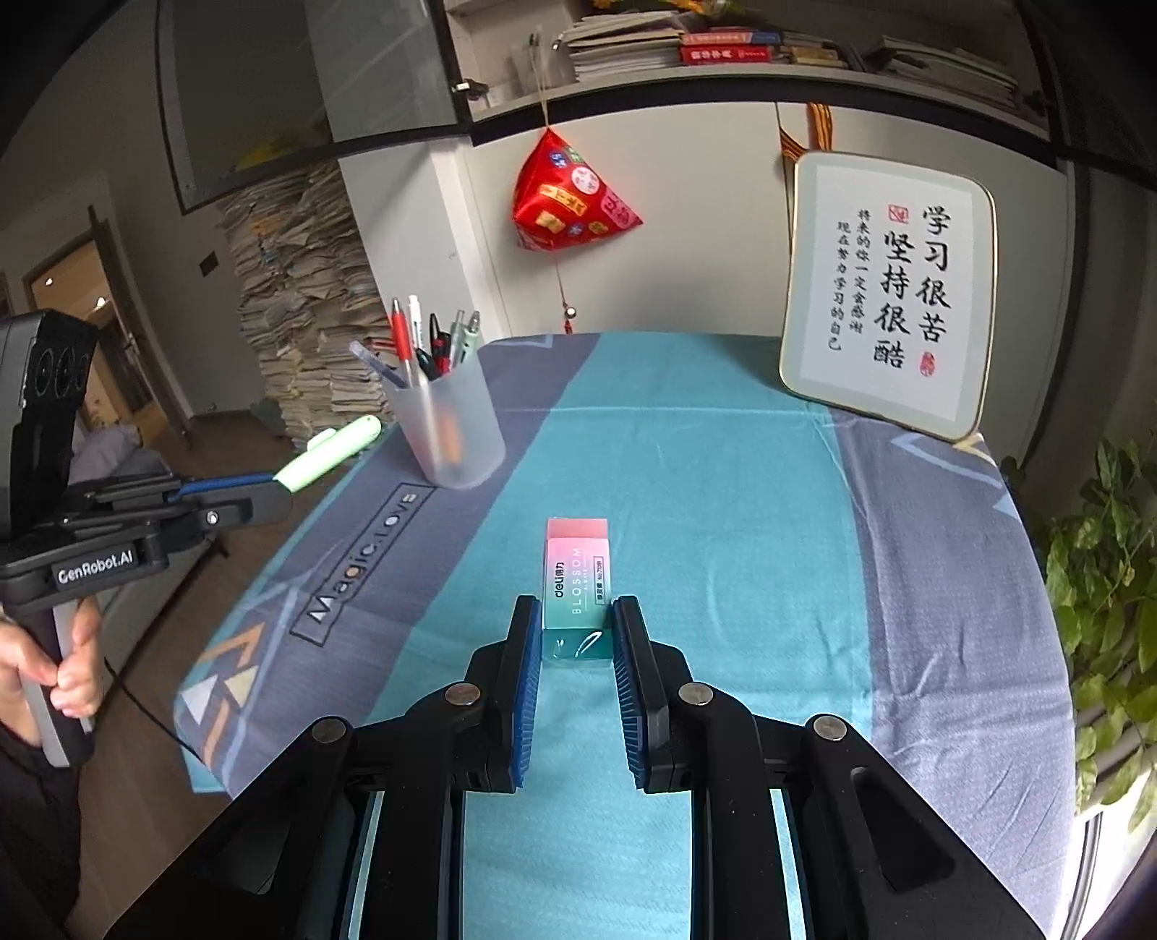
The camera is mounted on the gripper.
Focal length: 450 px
the red pouch at [564, 204] observed depth (inches): 20.1
estimated width of the cup at [447, 419] (inches): 2.8
